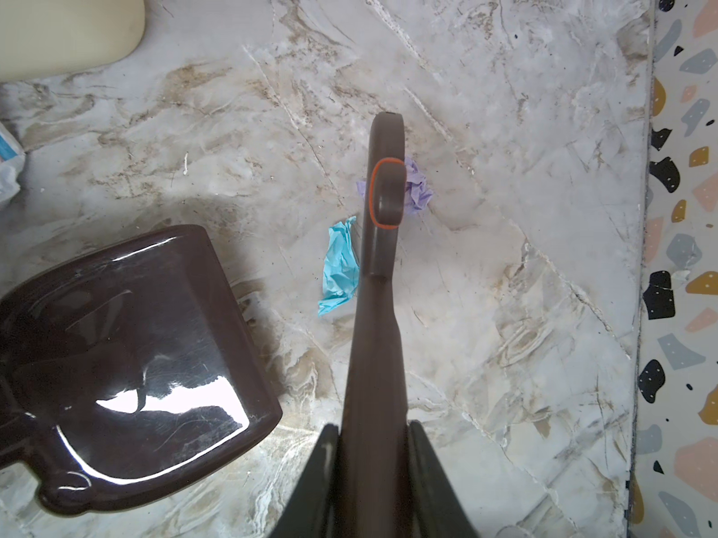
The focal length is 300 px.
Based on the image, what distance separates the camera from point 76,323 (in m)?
0.204

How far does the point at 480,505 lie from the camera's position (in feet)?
0.962

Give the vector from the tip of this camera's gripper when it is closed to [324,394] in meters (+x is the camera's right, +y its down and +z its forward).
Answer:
(-0.034, 0.058, 0.186)

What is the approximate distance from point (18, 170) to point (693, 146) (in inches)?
27.31

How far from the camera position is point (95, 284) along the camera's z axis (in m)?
0.207

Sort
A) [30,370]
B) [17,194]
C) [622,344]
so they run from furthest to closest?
[622,344], [17,194], [30,370]

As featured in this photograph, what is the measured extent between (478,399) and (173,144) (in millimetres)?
365

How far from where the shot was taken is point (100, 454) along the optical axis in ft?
0.686

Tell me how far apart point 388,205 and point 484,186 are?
225 mm

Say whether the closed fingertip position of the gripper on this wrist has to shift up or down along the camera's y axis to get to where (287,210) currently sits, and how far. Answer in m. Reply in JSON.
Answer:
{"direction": "up", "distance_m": 0.101}

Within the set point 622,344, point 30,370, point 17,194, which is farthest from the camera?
point 622,344

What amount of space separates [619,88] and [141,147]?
1.689ft

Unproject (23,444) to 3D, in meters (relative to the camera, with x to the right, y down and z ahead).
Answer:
(-0.208, 0.102, 0.199)

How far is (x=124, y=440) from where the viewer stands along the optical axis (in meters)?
0.212

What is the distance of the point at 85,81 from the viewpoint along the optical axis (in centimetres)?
27.0

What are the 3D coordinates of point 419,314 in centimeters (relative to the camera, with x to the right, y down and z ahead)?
(6.0, 4.2, 29.6)

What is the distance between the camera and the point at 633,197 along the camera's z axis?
1.112ft

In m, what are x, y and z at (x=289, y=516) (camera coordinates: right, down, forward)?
(-0.014, 0.047, 0.063)

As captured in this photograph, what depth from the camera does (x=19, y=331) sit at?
195 mm

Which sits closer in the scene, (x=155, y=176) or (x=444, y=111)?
(x=155, y=176)

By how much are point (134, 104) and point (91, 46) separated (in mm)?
42

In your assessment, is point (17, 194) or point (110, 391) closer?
point (110, 391)

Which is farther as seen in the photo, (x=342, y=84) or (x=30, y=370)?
(x=342, y=84)

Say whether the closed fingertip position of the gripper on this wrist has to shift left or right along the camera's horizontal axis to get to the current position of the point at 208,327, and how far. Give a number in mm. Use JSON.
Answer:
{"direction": "left", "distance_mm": 112}

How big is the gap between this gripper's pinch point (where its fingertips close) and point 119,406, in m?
0.204

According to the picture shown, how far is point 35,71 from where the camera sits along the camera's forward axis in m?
0.254

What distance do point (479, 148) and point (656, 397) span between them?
360mm
